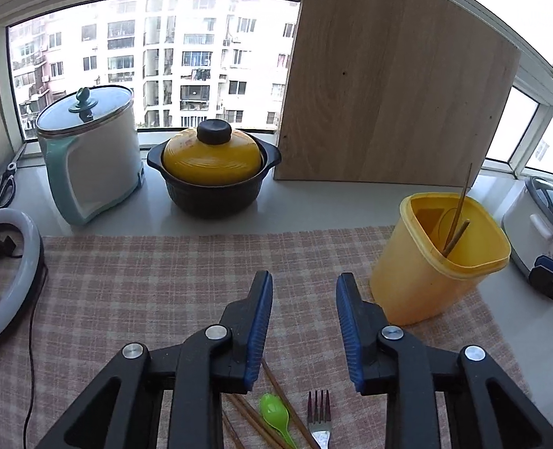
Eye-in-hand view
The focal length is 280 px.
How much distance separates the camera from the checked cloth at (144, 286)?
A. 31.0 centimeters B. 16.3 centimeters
A. 31.0 centimeters
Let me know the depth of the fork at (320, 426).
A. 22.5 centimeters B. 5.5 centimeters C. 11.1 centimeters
A. 22.5 centimeters
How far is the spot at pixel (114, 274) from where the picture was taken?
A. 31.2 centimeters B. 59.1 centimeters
A. 31.2 centimeters
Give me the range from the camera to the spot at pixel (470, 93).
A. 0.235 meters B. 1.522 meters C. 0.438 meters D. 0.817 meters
C. 0.438 meters
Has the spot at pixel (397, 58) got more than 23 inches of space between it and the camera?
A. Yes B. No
B. No
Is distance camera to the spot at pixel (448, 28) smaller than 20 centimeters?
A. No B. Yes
A. No
